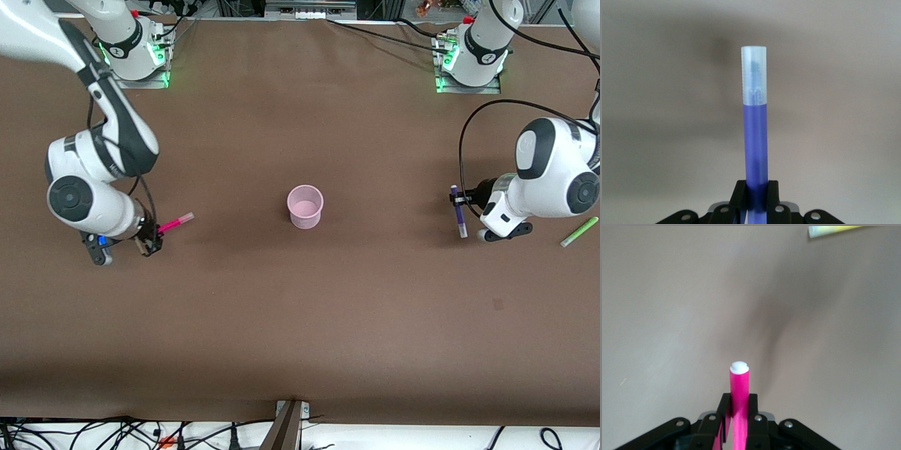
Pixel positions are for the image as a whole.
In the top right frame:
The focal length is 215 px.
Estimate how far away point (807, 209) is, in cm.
37.8
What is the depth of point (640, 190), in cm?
28.7
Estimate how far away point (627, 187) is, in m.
0.281
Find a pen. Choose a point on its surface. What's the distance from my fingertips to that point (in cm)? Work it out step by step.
Where the fingertips would meet: pixel (756, 193), depth ≈ 16.4 cm
Pen: pixel (756, 137), depth ≈ 13.5 cm
Forward = object depth − fingertip depth = 13.5 − 16.4 = -2.9 cm
Right of the fingertips ≈ 0.1 cm
Down from the fingertips ≈ -4.6 cm
Total distance = √(forward² + right² + down²) = √((-2.9)² + 0.1² + (-4.6)²) = 5.4 cm
